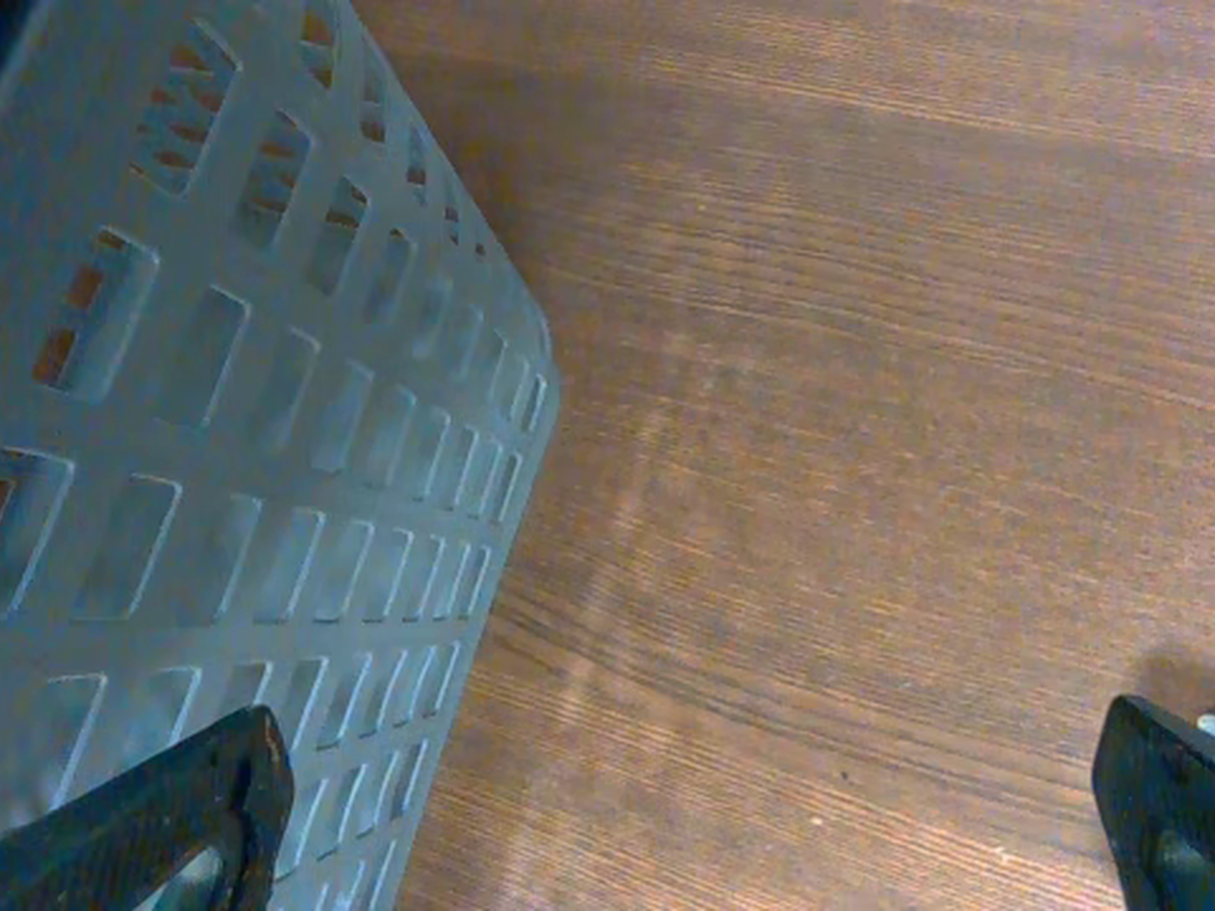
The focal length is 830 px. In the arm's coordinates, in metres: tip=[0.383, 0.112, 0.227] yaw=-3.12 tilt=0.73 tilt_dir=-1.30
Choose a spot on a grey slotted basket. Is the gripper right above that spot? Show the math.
Grey slotted basket: pixel (221, 368)
Spot straight below the gripper: (829, 691)
Error right in the image ≈ -0.100 m
Error up in the image ≈ 0.064 m
Image right, in the arm's axes = (cos(yaw), sin(yaw)) = (cos(-3.12), sin(-3.12)) = (-1.000, -0.022)
Image up, in the arm's axes = (-sin(yaw), cos(yaw)) = (0.022, -1.000)
Move = error right * image right + error up * image up = -0.100 * (-1.000, -0.022) + 0.064 * (0.022, -1.000) = (0.101, -0.062) m
New position = tip + move = (0.383, 0.112) + (0.101, -0.062) = (0.484, 0.050) m
Distance to move = sqrt(0.101^2 + (-0.062)^2) = 0.119 m
Lined up (within 0.02 m)? 0.119 >= 0.02, so no
